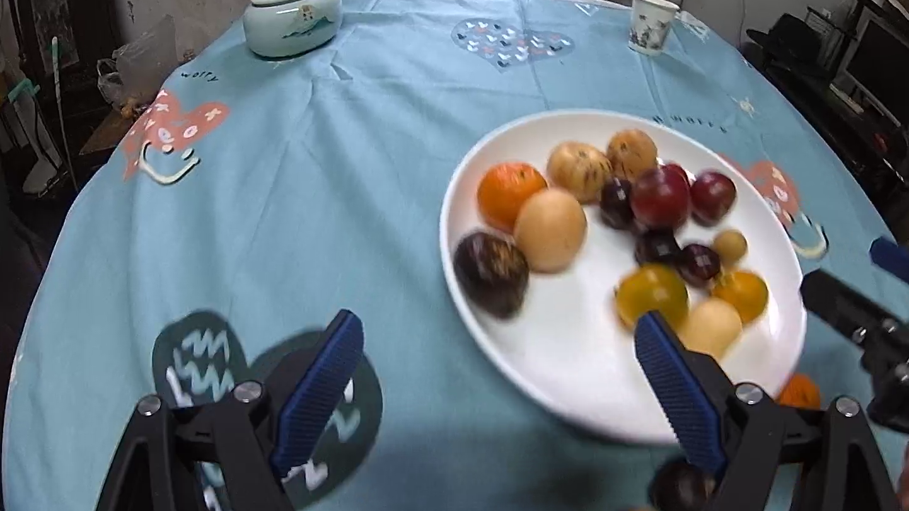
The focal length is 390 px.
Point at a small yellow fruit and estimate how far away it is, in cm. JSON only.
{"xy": [551, 224], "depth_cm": 21.1}
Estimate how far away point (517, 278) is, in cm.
19.4
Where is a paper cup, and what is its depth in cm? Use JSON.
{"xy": [653, 14], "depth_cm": 47.2}
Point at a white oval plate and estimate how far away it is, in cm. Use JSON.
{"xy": [565, 349], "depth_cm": 20.0}
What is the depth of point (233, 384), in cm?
15.9
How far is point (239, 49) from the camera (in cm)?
41.0
